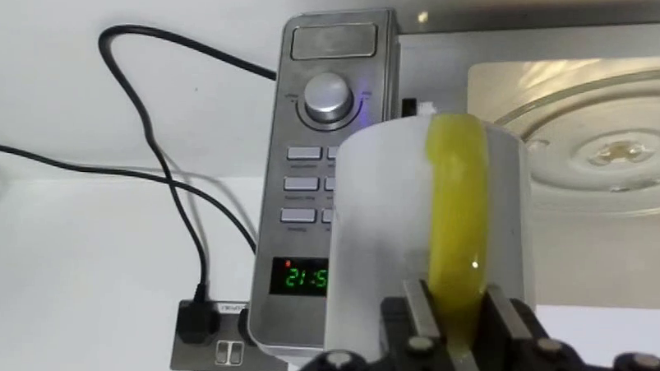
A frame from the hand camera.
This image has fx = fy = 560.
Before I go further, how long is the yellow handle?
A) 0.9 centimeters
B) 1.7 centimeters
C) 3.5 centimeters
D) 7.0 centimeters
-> D
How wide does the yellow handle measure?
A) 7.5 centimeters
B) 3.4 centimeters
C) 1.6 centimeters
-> C
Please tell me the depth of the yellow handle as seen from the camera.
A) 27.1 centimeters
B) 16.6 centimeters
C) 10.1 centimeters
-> B
